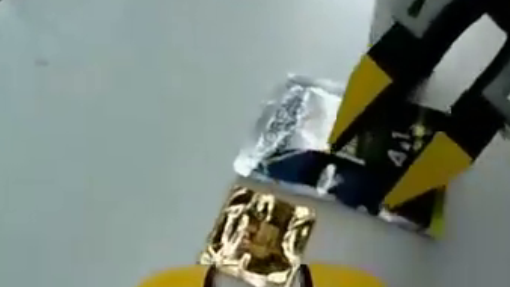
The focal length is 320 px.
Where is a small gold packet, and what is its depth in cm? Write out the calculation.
Location: (257, 237)
Edges: (217, 223), (301, 255)
Apparent size = √((301 - 217)² + (255 - 223)²) = 90 px
Actual size ≈ 6.0 cm
Distance = focal length × actual size / apparent size = 320 × 6.0 / 90 = 21.3 cm
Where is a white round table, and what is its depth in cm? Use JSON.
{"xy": [65, 106], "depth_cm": 31.5}
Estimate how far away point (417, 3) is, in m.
0.128
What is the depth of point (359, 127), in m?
0.149
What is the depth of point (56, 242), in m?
0.212
